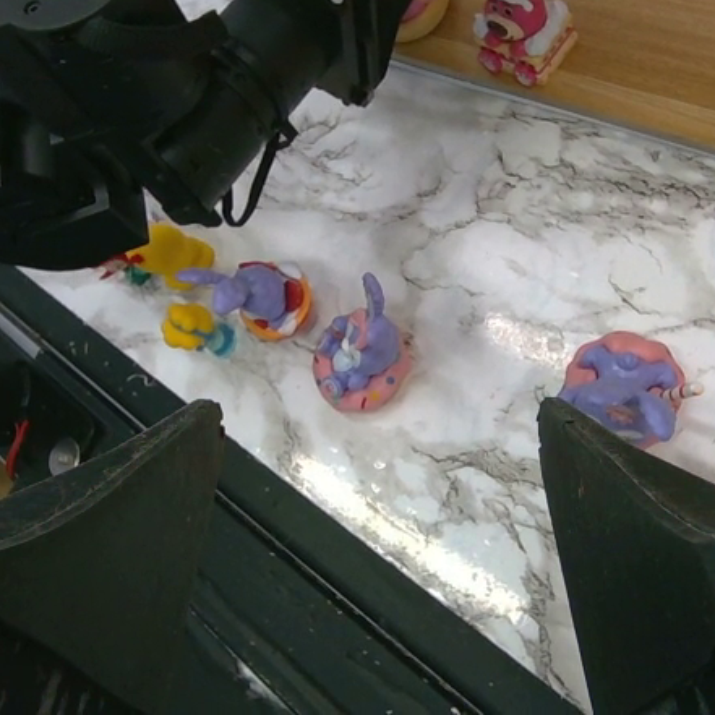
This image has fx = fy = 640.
left or right to line up w/ the strawberry-topped cake toy at (526, 34)? Tell me briefly.
Answer: Should be right.
How far ahead of the fingertips is the strawberry-topped cake toy at (526, 34), measured along the gripper's pointing direction? Tell me briefly.
Answer: Around 276 mm to go.
